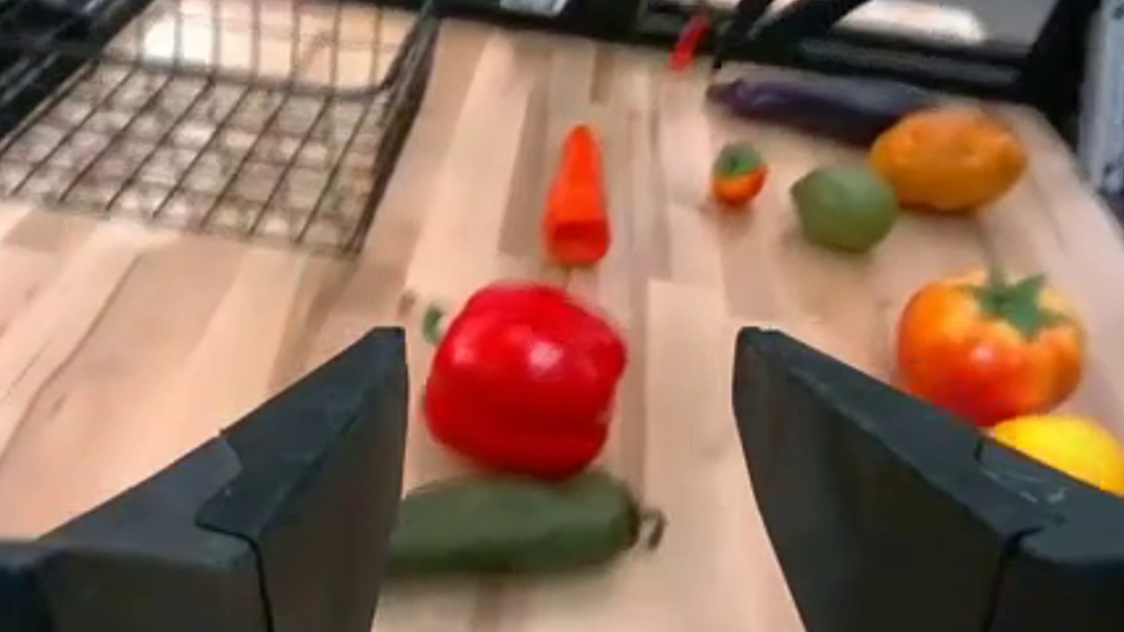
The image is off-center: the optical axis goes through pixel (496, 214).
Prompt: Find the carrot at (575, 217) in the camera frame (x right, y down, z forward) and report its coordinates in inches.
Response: 1.7, 0.1, 18.5

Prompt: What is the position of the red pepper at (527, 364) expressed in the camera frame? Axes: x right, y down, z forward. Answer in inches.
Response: 0.5, 2.4, 13.3

